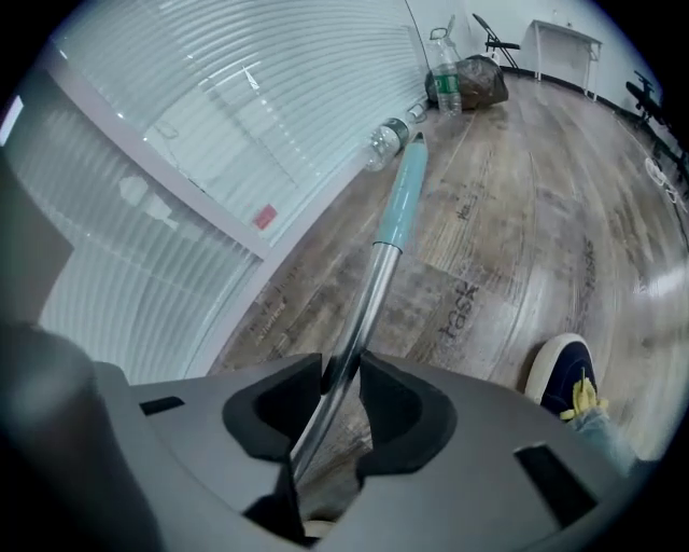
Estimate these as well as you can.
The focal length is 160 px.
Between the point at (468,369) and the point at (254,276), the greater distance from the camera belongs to the point at (254,276).
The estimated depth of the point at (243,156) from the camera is 240mm.
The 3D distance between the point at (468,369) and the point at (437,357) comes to 43mm.
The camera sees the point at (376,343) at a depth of 212mm.
